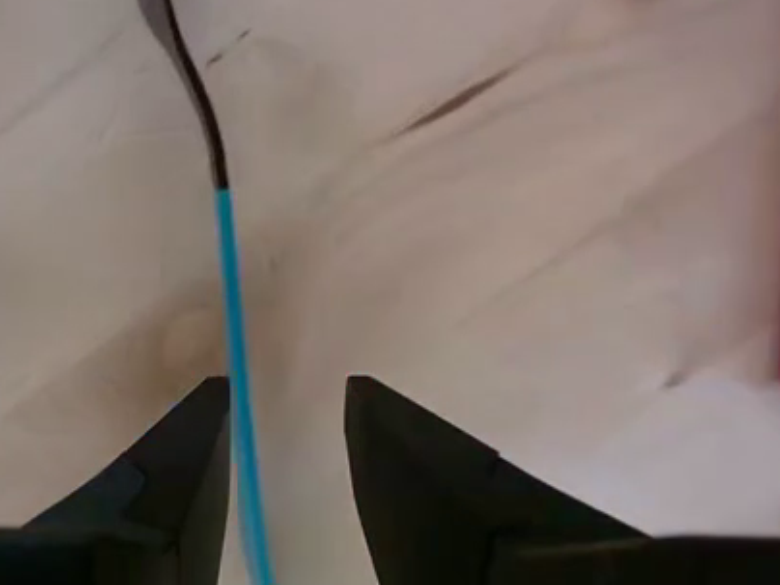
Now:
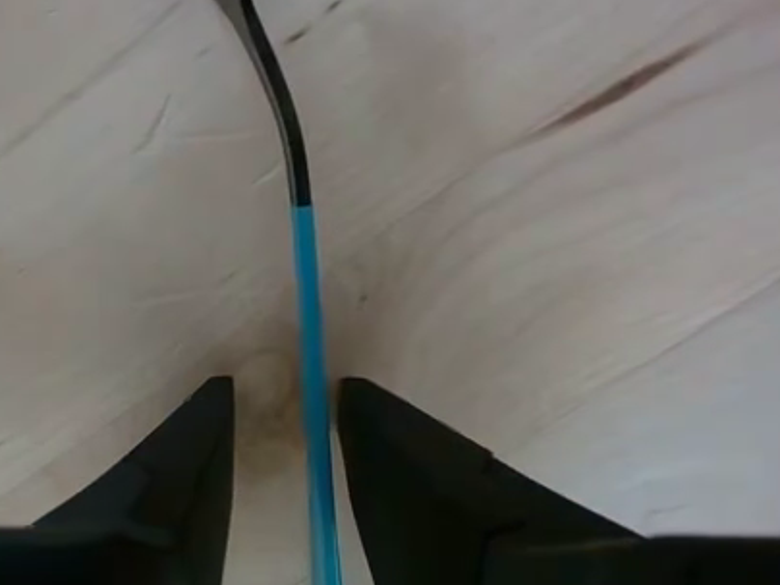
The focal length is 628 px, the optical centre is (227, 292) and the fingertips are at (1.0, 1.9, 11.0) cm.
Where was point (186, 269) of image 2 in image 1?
[131, 242]
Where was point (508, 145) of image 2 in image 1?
[378, 142]
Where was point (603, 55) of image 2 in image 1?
[445, 74]
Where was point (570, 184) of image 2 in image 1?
[425, 171]
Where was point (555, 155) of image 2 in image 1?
[413, 150]
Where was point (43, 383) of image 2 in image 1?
[15, 340]
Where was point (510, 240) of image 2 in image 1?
[383, 214]
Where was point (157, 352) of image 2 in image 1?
[111, 310]
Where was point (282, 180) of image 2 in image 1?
[207, 169]
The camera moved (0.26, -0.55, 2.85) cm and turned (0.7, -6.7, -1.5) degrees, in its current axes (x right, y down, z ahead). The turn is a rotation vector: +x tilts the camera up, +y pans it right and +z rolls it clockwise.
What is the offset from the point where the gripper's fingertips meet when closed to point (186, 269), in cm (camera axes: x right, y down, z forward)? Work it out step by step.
Match in image 1: (131, 242)
Lens distortion: small
Corrected for the turn = (131, 242) rotated by (-0.7, 6.7, 1.5) degrees = (206, 249)
Parallax in x = 206 - 186 = 20 px
Pixels from centre = 206 - 227 = -21 px
Depth = (focal length · move right - pixels from centre · move ahead) / parallax = (628 · 0.26 - (-21) · 2.85) / 20 = (163.28 - (-59.85)) / 20 = 223.13 / 20 = 11.2 cm
Right of the camera = (x - centre x) · depth / focal length = (186 - 227) · 11.2 / 628 = -0.7 cm
Down from the camera = (y - centre y) · depth / focal length = (269 - 292) · 11.2 / 628 = -0.4 cm
Offset = (right, down, depth) - fingertips = (-0.7, -0.4, 11.2) - (1.0, 1.9, 11.0) = (-1.7, -2.3, 0.2) cm
Between the fingers? no
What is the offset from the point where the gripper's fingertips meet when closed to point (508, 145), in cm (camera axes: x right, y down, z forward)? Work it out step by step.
Match in image 1: (378, 142)
Lens distortion: small
Corrected for the turn = (378, 142) rotated by (-0.7, 6.7, 1.5) degrees = (462, 150)
Parallax in x = 462 - 508 = -46 px
Pixels from centre = 462 - 227 = 235 px
Depth = (focal length · move right - pixels from centre · move ahead) / parallax = (628 · 0.26 - 235 · 2.85) / (-46) = (163.28 - 669.75) / (-46) = -506.47 / (-46) = 11.0 cm
Right of the camera = (x - centre x) · depth / focal length = (508 - 227) · 11.0 / 628 = 4.9 cm
Down from the camera = (y - centre y) · depth / focal length = (145 - 292) · 11.0 / 628 = -2.6 cm
Offset = (right, down, depth) - fingertips = (4.9, -2.6, 11.0) - (1.0, 1.9, 11.0) = (3.9, -4.5, 0.0) cm
Between the fingers? no
